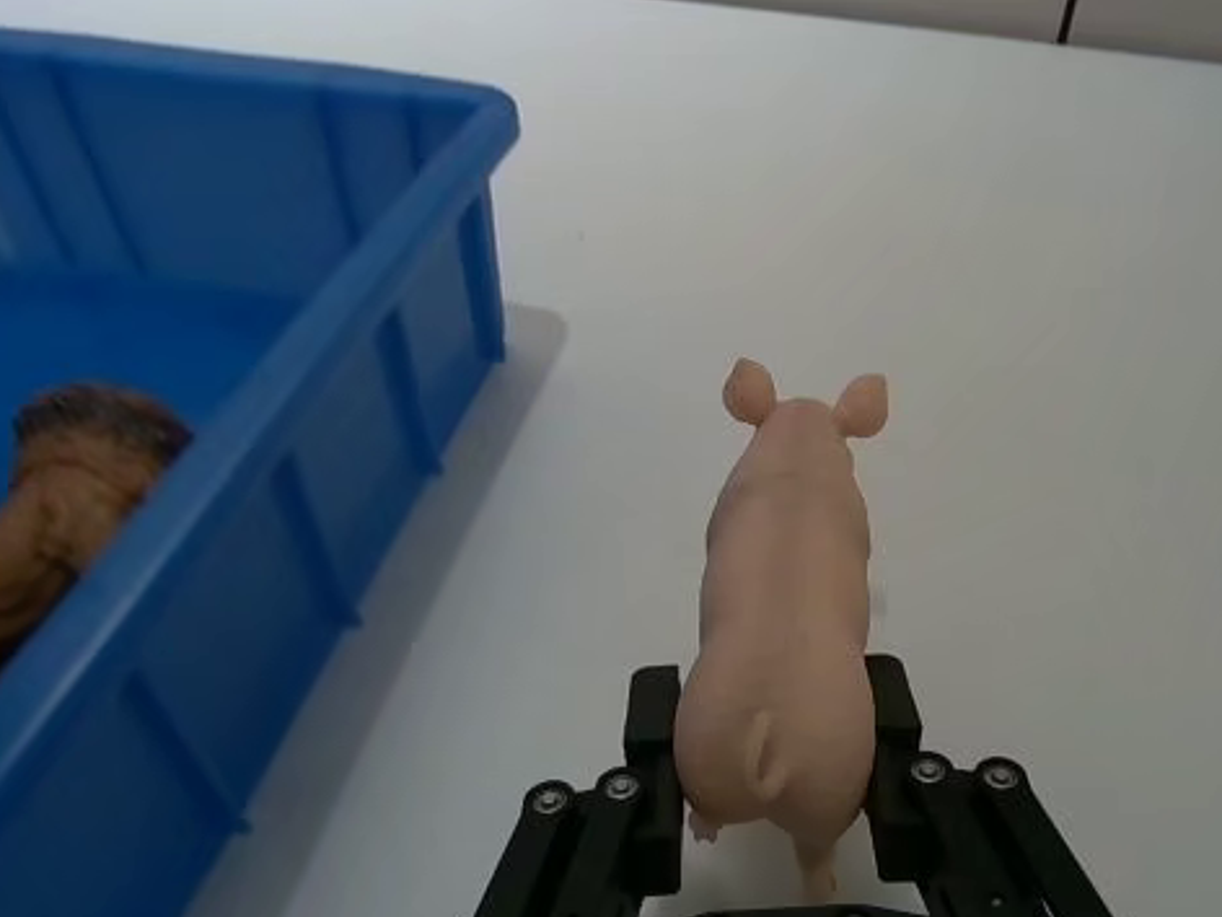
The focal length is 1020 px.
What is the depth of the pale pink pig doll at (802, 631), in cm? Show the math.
Physical size ≈ 2.6 cm
Opposite edges: (701, 620), (866, 638)
Apparent size = √((866 - 701)² + (638 - 620)²) = 166 px
Depth = focal length × physical size / apparent size = 1020 × 2.6 / 166 = 16.0 cm
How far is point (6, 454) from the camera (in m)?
0.253
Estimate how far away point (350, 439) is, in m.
0.208
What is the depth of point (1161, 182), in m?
0.383
